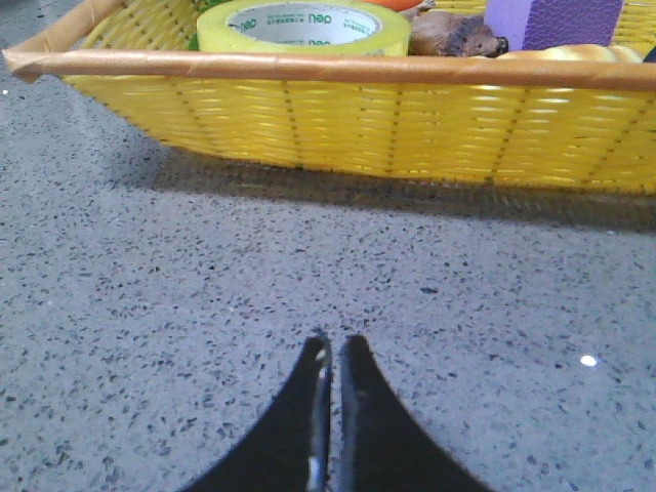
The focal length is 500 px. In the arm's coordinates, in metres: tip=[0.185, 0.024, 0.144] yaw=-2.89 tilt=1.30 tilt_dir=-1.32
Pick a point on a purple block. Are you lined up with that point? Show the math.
Purple block: pixel (554, 19)
Where the gripper would land if lowered vertically: (337, 460)
Gap right in the image ≈ 0.140 m
Gap up in the image ≈ 0.246 m
Image right, in the arm's axes = (cos(yaw), sin(yaw)) = (cos(-2.89), sin(-2.89)) = (-0.969, -0.249)
Image up, in the arm's axes = (-sin(yaw), cos(yaw)) = (0.249, -0.969)
Move = gap right × image right + gap up × image up = 0.140 × (-0.969, -0.249) + 0.246 × (0.249, -0.969) = (-0.074, -0.273) m
New position = tip + move = (0.185, 0.024) + (-0.074, -0.273) = (0.111, -0.249) m
Length of the move = √((-0.074)² + (-0.273)²) = 0.283 m
Lined up (within 0.02 m)? 0.283 ≥ 0.02, so no
